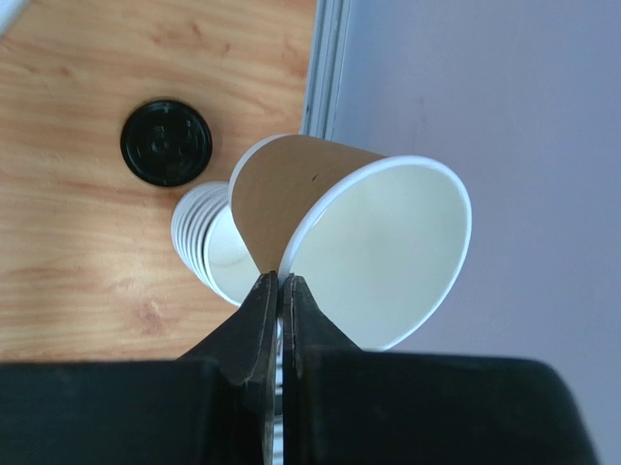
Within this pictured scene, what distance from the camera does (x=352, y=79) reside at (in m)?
0.524

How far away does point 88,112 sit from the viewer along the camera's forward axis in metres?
0.408

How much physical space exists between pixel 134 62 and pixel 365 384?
0.471m

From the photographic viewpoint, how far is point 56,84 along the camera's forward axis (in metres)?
0.391

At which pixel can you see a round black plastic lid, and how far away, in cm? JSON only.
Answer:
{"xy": [165, 143], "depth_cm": 42.3}

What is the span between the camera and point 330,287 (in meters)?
0.198

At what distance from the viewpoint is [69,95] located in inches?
15.66

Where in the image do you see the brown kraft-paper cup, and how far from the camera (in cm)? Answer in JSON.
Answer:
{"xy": [297, 190], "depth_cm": 14.9}

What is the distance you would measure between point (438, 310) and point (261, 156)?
27.3 cm

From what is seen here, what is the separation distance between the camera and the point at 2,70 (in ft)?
1.212

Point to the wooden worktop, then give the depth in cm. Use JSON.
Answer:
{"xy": [45, 242], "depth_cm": 40.7}

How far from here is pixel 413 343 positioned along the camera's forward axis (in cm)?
42.6

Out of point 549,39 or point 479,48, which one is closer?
point 549,39

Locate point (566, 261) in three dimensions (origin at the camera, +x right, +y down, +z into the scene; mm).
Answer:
(180, 21, 308)

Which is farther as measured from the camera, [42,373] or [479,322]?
[479,322]

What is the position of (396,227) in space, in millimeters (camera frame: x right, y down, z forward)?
(39, -2, 193)

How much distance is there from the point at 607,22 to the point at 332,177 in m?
0.271

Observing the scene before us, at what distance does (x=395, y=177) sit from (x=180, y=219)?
0.962 ft

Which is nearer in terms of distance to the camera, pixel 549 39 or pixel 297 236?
pixel 297 236

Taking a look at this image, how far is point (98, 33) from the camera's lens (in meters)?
0.401
